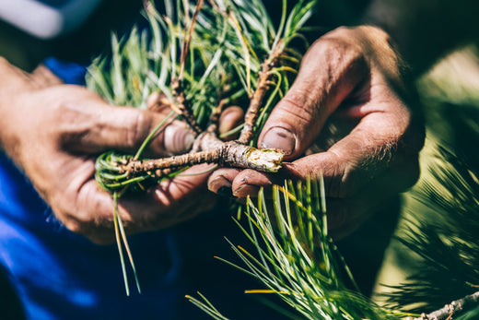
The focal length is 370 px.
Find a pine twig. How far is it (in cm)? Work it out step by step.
Location: (212, 157)
Edge pixels: (122, 166), (282, 153)
Size in pixels = √((282 − 122)² + (166 − 153)²) = 161 px
Physical size ≈ 7.5 cm
Distance from the camera = focal length × physical size / size in pixels = 370 × 7.5 / 161 = 17.2 cm
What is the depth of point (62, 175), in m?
0.237
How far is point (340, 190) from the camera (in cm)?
18.0
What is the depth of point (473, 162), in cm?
12.4
